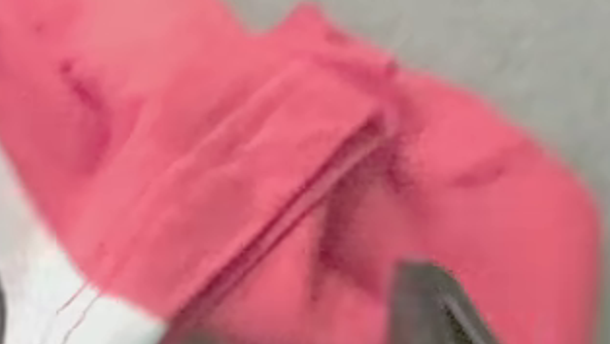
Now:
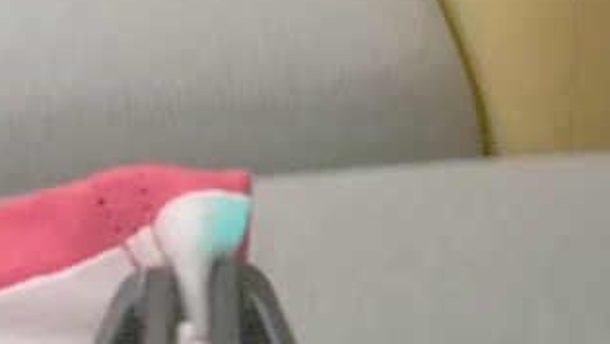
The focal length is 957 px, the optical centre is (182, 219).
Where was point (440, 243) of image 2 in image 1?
out of view
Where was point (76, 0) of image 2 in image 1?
out of view
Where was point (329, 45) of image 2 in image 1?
out of view
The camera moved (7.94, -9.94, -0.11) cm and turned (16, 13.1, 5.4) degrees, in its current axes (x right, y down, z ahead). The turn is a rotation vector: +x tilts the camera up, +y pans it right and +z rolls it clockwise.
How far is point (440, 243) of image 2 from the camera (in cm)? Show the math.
Match in image 1: out of view, so can't triangulate
Depth: about 38.1 cm
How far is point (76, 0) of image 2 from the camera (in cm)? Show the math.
Match in image 1: out of view, so can't triangulate
Depth: about 70.5 cm
